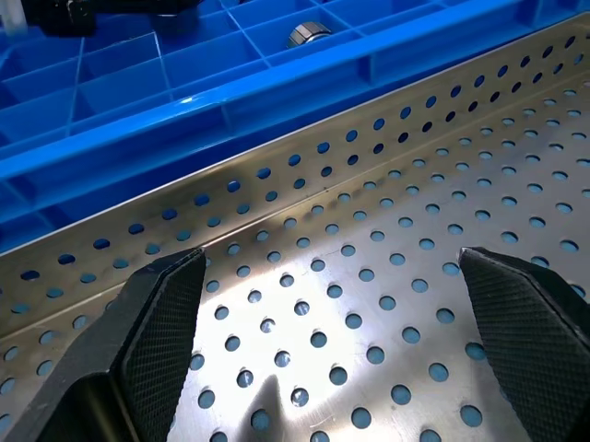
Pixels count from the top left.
Q1. what depth is the spot at pixel (330, 418) at
Tell me briefly.
A1. Estimated at 119 millimeters.

Q2. What is the distance between the spot at pixel (172, 274) and the spot at pixel (396, 259), measured point to point? Tell me briefly.
A2. About 106 millimeters, straight-line.

Q3. What's the camera's distance to the spot at pixel (262, 380)? Tell me briefly.
A3. 131 millimeters.

Q4. Let me know whether the spot at pixel (277, 239) is farther from the camera than 90 millimeters. (yes/no)
A4. Yes

